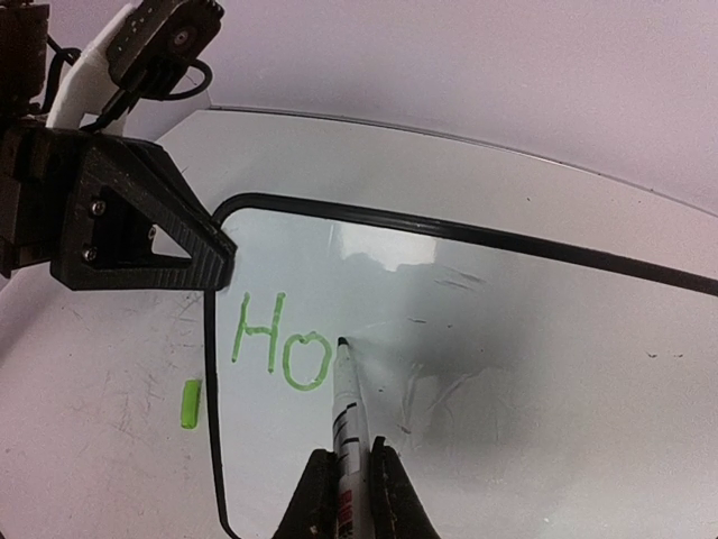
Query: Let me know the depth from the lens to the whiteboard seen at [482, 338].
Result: Roughly 12.9 cm from the viewpoint.
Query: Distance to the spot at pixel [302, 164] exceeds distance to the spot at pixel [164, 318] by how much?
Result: Roughly 15.7 cm.
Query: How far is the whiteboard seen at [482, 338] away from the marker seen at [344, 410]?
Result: ~5.6 cm
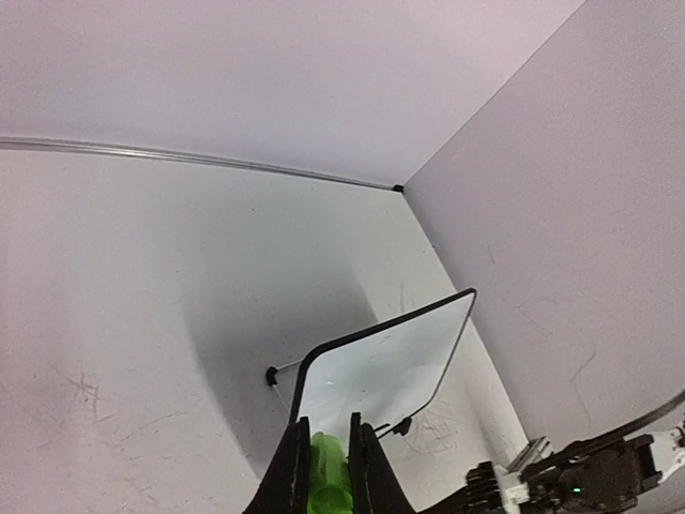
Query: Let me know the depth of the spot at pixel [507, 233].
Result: Roughly 76.2 cm from the viewpoint.
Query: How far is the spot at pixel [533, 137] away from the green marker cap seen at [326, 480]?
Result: ~84.0 cm
